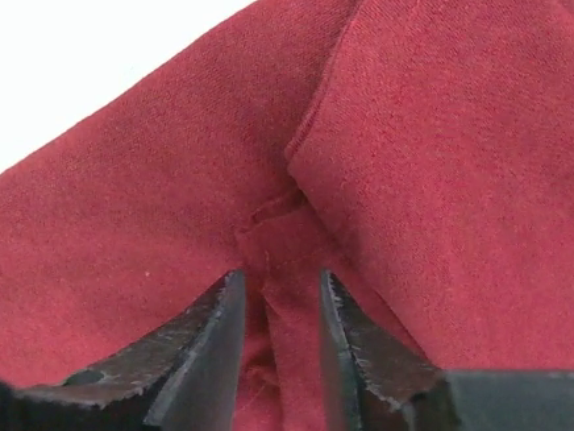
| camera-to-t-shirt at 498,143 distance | 15.2 centimetres |
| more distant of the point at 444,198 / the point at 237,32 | the point at 444,198 |
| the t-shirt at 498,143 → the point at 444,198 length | 2.3 centimetres |
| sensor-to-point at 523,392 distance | 3.2 centimetres |
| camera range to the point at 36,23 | 13.0 centimetres |
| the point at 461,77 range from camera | 14.2 centimetres |
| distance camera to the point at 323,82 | 13.4 centimetres |
